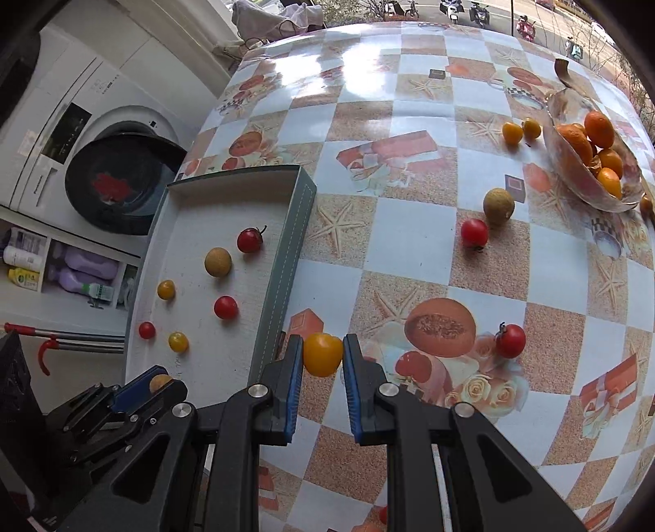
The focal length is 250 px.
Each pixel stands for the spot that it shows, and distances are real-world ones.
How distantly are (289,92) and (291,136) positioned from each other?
3.97 inches

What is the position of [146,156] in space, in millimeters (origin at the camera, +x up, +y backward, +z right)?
(328, -492, -466)

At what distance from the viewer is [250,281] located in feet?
0.739

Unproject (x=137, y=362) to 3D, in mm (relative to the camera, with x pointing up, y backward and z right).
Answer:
(-112, -261, -249)

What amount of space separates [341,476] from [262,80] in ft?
1.760

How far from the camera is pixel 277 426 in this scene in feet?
0.222

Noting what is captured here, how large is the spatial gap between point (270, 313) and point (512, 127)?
26.8 centimetres

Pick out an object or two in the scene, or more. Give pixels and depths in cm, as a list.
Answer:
- red tomato [509, 341]: 12.6 cm
- yellow tomato [322, 353]: 11.3 cm
- washing machine [115, 188]: 49.7 cm
- longan [498, 205]: 14.1 cm

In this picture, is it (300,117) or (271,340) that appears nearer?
(271,340)

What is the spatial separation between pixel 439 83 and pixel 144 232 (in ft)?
3.265

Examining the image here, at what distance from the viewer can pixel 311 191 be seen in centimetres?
21.4

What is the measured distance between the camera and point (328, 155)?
22.9 cm

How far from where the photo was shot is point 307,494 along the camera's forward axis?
165 mm

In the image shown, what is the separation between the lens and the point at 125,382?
240mm

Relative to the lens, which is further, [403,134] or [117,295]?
[117,295]

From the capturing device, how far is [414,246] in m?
0.181

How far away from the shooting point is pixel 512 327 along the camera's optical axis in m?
0.127

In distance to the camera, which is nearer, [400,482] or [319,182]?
[400,482]
